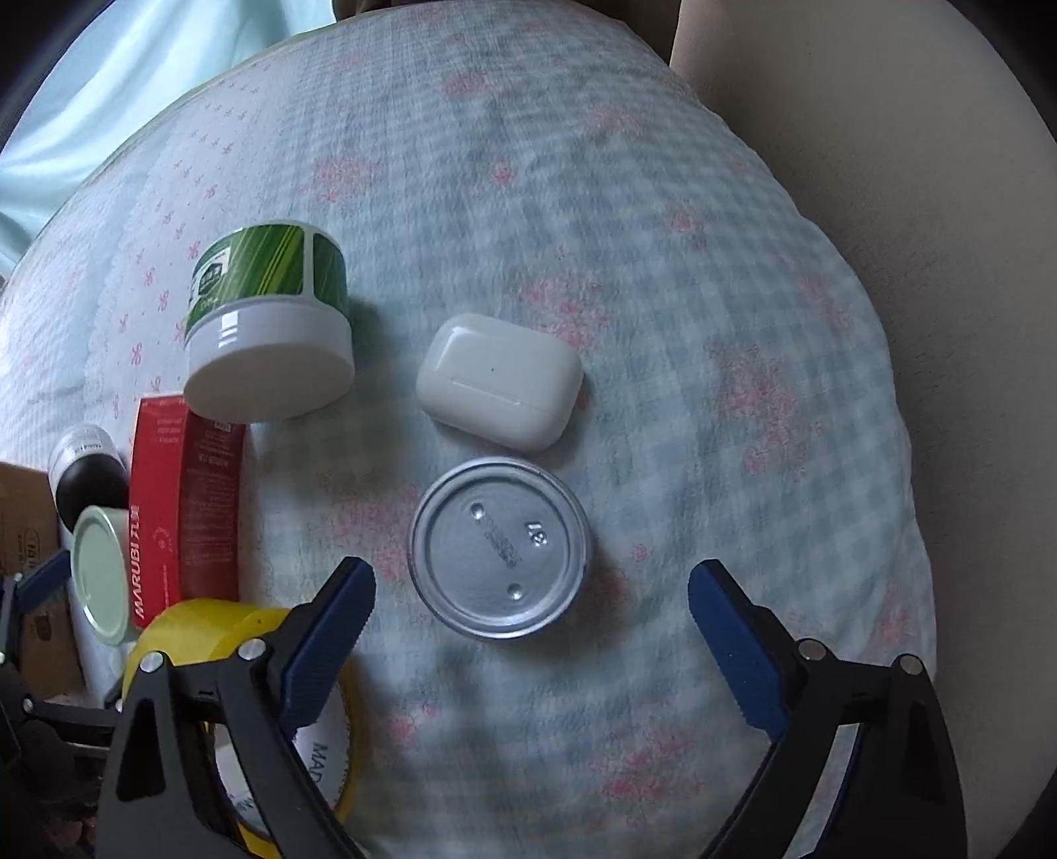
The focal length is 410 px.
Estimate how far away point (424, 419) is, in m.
0.155
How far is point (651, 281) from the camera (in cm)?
16.1
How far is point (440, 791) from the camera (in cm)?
12.1
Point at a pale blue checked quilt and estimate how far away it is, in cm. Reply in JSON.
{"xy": [662, 277], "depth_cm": 16.2}
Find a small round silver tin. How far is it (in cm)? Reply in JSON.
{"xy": [500, 547], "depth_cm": 11.1}
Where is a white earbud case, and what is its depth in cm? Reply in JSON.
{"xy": [500, 380], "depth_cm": 13.9}
